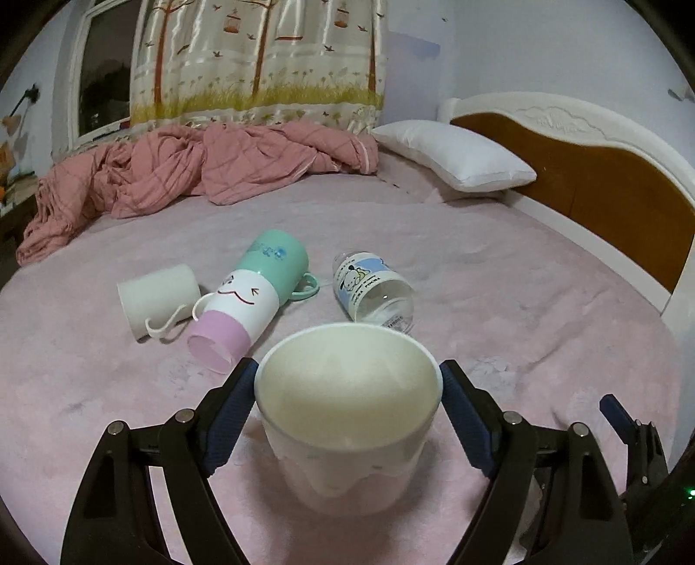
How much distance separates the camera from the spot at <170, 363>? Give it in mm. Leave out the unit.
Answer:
260
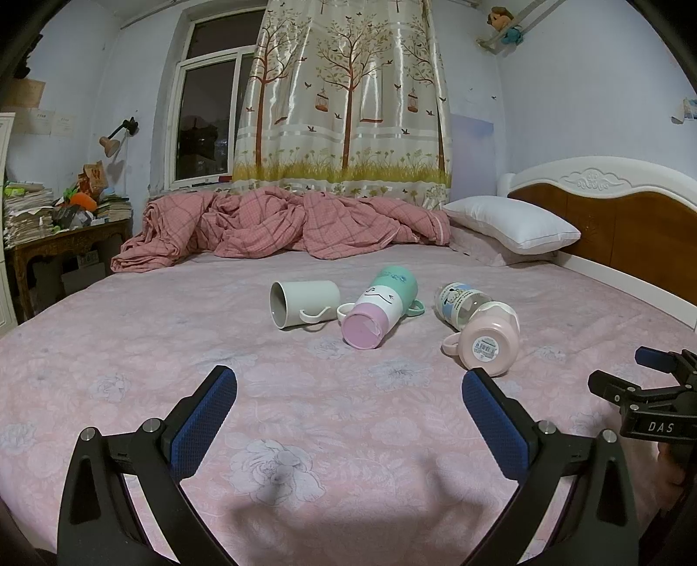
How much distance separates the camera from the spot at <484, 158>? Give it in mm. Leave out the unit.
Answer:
1399
